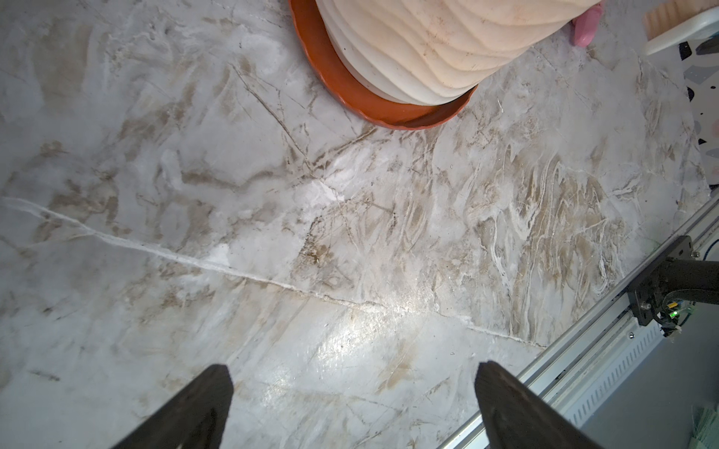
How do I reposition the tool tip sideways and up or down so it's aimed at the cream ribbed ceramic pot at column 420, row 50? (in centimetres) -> 4.3 cm right, 11.4 cm up
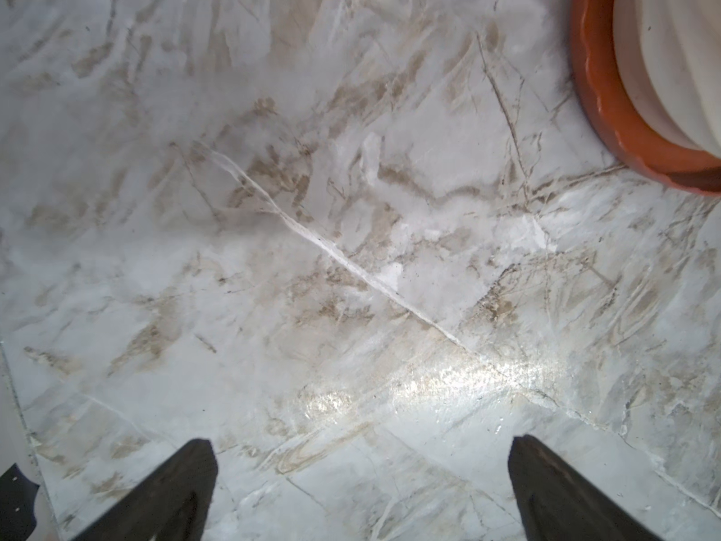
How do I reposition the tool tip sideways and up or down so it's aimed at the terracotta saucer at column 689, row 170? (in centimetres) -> 21.5 cm right, 5.9 cm up
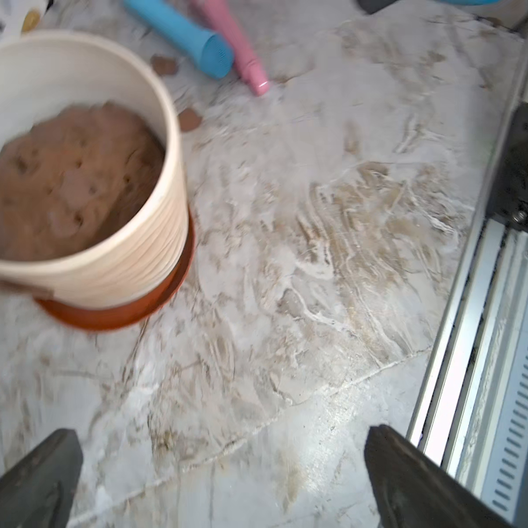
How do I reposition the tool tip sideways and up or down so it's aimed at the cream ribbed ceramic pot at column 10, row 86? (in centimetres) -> 19.1 cm left, 10.9 cm up
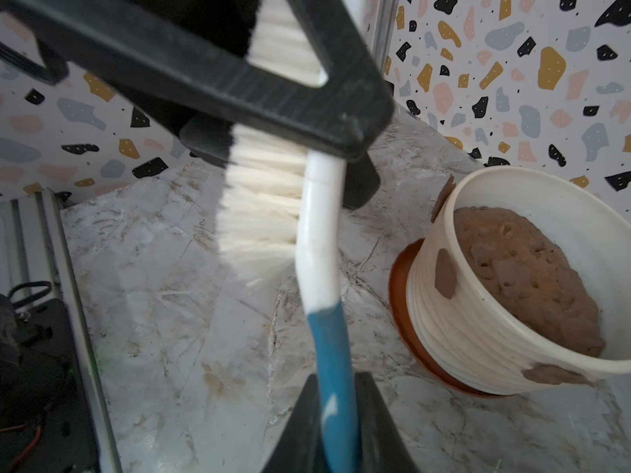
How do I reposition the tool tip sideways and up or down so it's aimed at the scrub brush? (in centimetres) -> 1.6 cm left, 6.2 cm up
